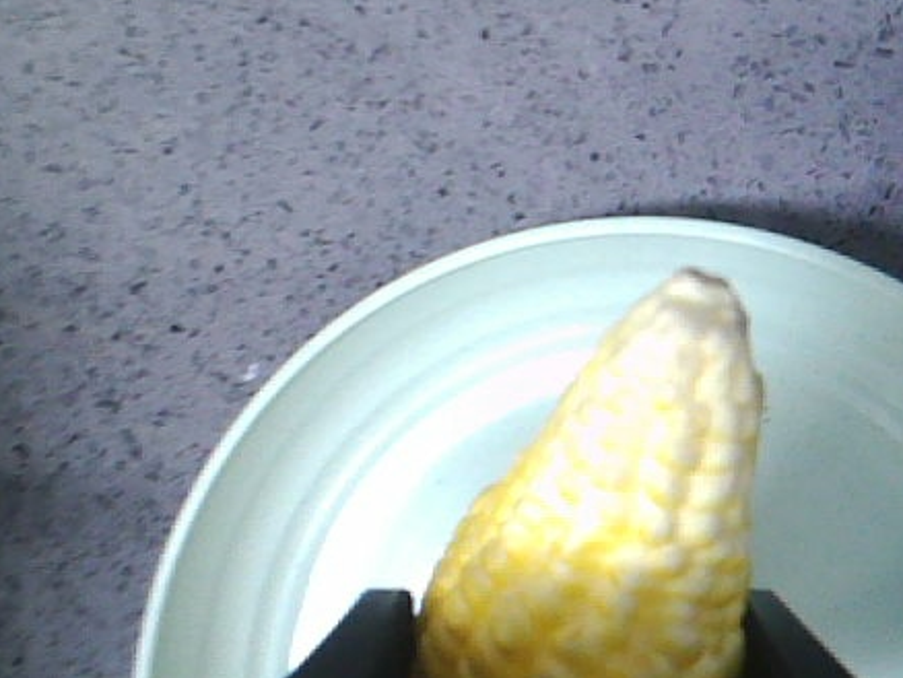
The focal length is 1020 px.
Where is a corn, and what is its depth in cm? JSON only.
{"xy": [580, 627], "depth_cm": 9.8}
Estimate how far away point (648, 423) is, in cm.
9.8
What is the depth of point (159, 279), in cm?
24.1
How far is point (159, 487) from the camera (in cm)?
23.8
